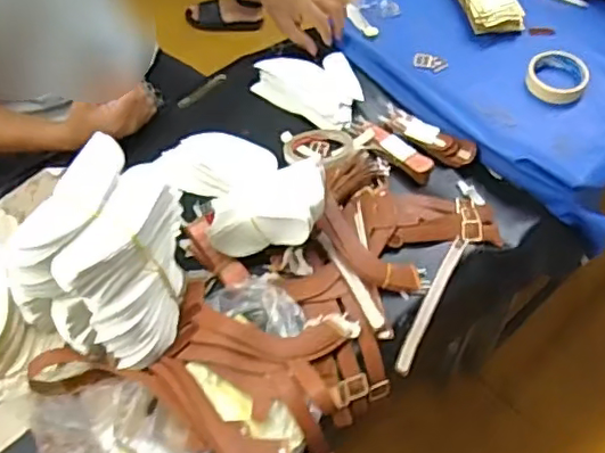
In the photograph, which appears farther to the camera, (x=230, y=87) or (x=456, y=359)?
(x=456, y=359)

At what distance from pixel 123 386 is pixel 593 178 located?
2.129 feet

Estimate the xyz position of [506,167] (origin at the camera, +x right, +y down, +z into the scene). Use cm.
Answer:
(28.4, -8.2, 90.7)

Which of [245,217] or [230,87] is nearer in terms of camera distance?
[245,217]

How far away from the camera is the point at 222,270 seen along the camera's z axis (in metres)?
0.84

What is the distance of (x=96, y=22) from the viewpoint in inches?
42.95

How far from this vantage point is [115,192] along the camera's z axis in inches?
27.99

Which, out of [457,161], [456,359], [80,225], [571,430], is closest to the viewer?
[80,225]

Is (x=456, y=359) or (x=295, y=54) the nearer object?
(x=295, y=54)

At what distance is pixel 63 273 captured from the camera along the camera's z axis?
662 mm

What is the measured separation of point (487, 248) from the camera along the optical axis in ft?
2.83

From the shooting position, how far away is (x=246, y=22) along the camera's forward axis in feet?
6.70

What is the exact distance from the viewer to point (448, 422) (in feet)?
4.60

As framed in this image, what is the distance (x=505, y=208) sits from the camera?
90.2 centimetres

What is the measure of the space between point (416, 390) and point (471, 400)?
12.5 centimetres

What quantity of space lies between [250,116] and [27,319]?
410 mm

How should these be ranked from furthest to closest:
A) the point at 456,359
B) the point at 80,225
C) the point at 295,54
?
the point at 456,359, the point at 295,54, the point at 80,225

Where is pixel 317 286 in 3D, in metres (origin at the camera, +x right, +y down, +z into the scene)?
(0.019, 0.074, 0.822)

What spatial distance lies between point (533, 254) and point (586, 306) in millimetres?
683

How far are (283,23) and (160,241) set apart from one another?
0.46m

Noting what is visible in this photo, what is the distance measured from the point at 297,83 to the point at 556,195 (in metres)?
0.41

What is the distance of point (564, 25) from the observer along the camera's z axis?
1080mm

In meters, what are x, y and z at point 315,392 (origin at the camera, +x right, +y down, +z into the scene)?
(0.014, 0.181, 0.724)
